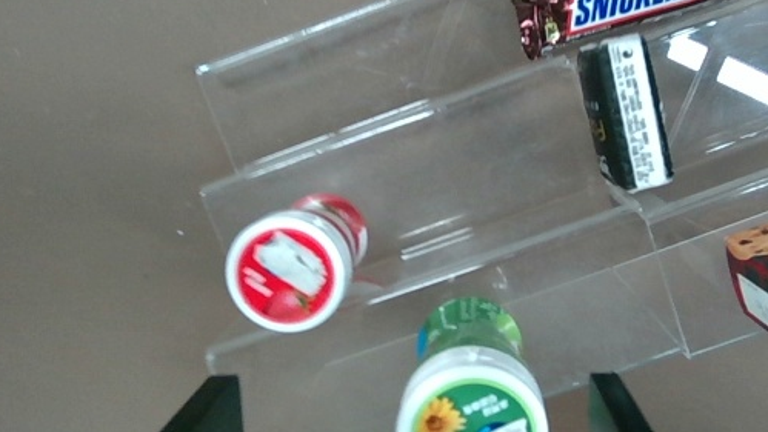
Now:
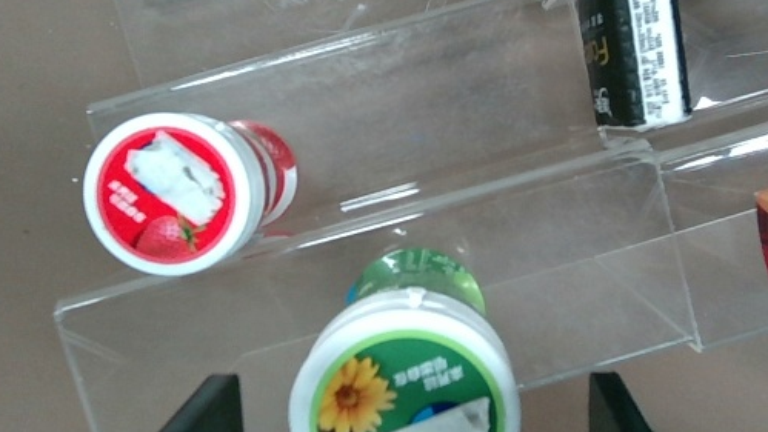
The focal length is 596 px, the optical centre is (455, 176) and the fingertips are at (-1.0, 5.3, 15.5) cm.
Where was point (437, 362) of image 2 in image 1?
[490, 397]
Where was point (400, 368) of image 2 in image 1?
[467, 403]
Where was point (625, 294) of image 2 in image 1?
[628, 319]
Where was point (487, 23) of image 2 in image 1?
[508, 99]
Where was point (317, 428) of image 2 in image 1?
out of view
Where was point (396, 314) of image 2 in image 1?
[461, 369]
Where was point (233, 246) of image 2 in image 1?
[334, 307]
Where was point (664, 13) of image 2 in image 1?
[646, 102]
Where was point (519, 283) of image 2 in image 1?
[546, 315]
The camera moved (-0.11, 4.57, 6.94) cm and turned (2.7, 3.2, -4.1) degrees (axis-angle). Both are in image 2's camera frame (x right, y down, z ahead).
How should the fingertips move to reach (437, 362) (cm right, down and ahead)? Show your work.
Same point in image 1: (490, 397)
Lens distortion: small
Without the rotation = (490, 397) rotated by (-2.7, -3.2, 4.1) degrees = (440, 430)
Disparity in y = 430 − 362 = 68 px
Pixels from centre = 430 − 176 = 254 px
Depth = (focal length × move down − pixels from centre × move ahead) ÷ disparity = (596 × 4.57 − 254 × 6.94) ÷ 68 = (2723.72 − 1762.76) ÷ 68 = 960.96 ÷ 68 = 14.1 cm
Right of the camera = (x − centre x) × depth ÷ focal length = (437 − 455) × 14.1 ÷ 596 = -0.4 cm
Down from the camera = (y − centre y) × depth ÷ focal length = (362 − 176) × 14.1 ÷ 596 = 4.4 cm
Offset = (right, down, depth) − fingertips = (-0.4, 4.4, 14.1) − (-1.0, 5.3, 15.5) = (0.6, -0.9, -1.4) cm
Between the fingers? maybe
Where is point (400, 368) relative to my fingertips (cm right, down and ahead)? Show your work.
Same point in image 1: (467, 403)
Lens distortion: small
Without the rotation = (467, 403) rotated by (-2.7, -3.2, 4.1) degrees = (416, 435)
Disparity in y = 435 − 368 = 67 px
Pixels from centre = 435 − 176 = 259 px
Depth = (focal length × move down − pixels from centre × move ahead) ÷ disparity = (596 × 4.57 − 259 × 6.94) ÷ 67 = (2723.72 − 1797.46) ÷ 67 = 926.26 ÷ 67 = 13.8 cm
Right of the camera = (x − centre x) × depth ÷ focal length = (400 − 455) × 13.8 ÷ 596 = -1.3 cm
Down from the camera = (y − centre y) × depth ÷ focal length = (368 − 176) × 13.8 ÷ 596 = 4.4 cm
Offset = (right, down, depth) − fingertips = (-1.3, 4.4, 13.8) − (-1.0, 5.3, 15.5) = (-0.3, -0.9, -1.7) cm
Between the fingers? maybe
